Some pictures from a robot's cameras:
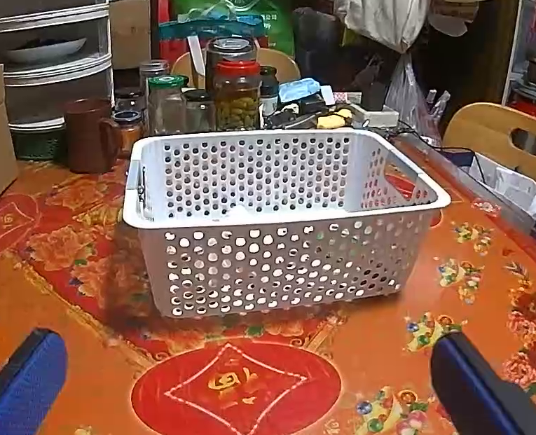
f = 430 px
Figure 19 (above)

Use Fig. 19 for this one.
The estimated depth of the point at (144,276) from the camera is 20 in.
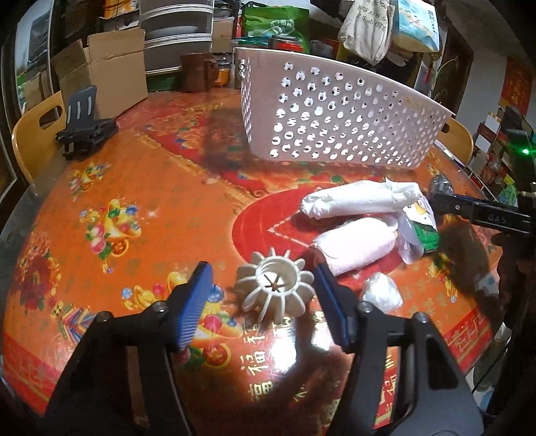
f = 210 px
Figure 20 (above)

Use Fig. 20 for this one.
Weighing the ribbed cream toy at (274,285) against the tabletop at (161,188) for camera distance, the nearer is the ribbed cream toy.
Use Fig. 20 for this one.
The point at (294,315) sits 4 in from the camera.
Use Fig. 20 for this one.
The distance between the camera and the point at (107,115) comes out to 12 in.
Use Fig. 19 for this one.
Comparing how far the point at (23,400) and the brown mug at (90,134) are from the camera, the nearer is the point at (23,400).
